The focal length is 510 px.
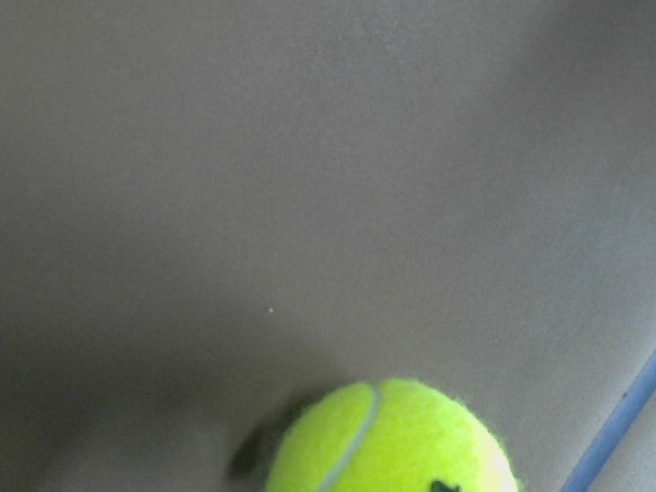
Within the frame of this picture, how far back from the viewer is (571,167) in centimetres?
17.9

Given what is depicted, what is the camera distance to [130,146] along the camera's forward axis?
149 millimetres

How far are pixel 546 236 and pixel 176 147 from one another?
127mm

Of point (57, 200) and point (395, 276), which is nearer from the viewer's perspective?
point (57, 200)

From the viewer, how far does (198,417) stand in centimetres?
15.9

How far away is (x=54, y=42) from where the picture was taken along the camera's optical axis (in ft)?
0.47

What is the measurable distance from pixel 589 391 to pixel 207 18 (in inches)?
7.14

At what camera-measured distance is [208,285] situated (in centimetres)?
15.7

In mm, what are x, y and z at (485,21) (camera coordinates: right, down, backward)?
(52, -74, -169)

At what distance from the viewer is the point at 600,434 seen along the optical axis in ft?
0.61

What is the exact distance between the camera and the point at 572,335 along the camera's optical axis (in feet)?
0.60

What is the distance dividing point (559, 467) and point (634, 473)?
3.3cm

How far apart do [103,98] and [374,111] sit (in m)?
0.08

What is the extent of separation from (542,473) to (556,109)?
0.13 meters

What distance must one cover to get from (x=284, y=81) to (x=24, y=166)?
0.08 m

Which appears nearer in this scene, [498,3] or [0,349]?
[0,349]

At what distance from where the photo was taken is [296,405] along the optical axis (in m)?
0.17

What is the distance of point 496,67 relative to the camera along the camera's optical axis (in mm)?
171

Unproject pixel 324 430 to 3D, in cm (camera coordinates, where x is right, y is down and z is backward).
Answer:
(-0.1, 4.7, -13.0)

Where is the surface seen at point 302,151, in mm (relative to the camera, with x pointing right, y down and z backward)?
(-8, -29, -159)
